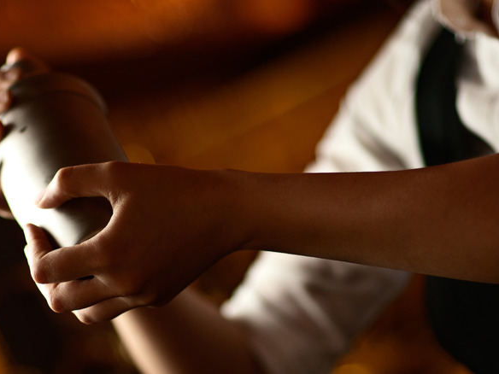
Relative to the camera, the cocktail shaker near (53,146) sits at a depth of 20.3 inches.
